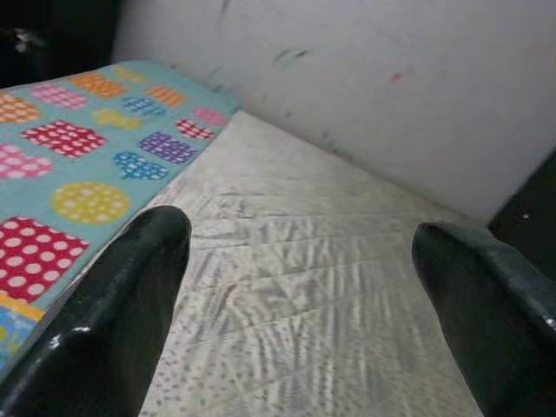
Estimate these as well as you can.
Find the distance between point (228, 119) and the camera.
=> I'd say 1275 mm.
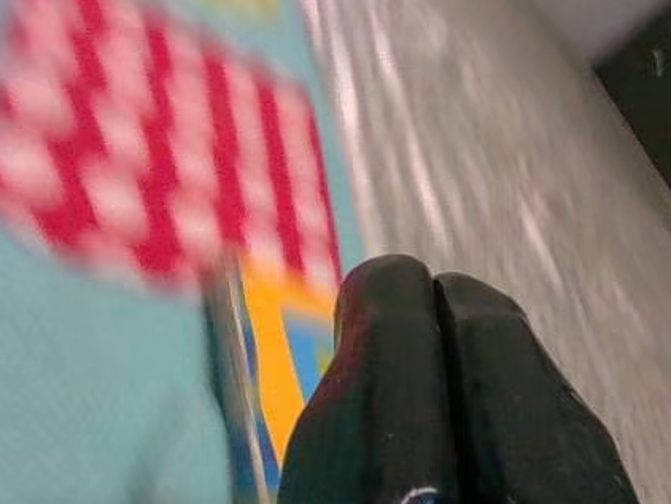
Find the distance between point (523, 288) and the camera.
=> I'd say 373 mm.
